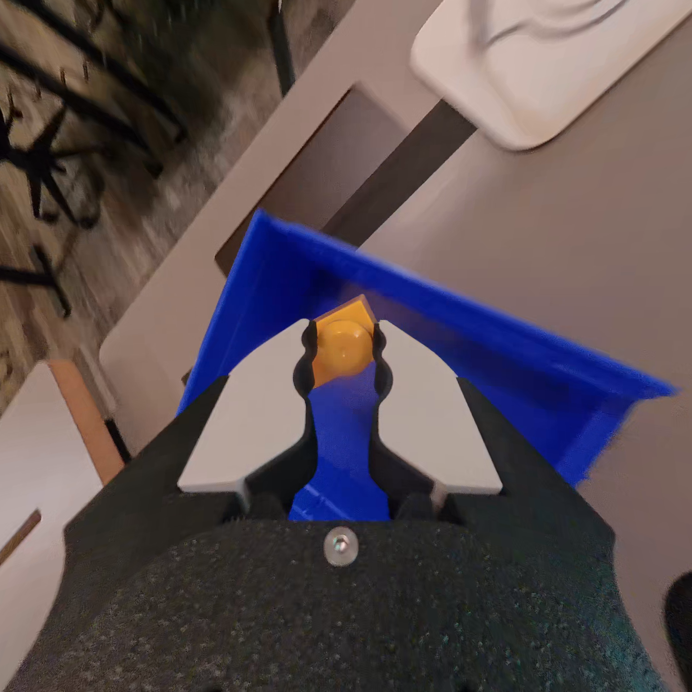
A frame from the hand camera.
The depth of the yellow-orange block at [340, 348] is 5.2 inches.
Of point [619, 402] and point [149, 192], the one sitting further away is point [149, 192].
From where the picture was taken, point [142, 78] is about 57.3 inches away.
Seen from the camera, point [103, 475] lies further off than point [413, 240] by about 3.5 inches.
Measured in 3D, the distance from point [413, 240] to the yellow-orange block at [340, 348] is 7.8 inches.
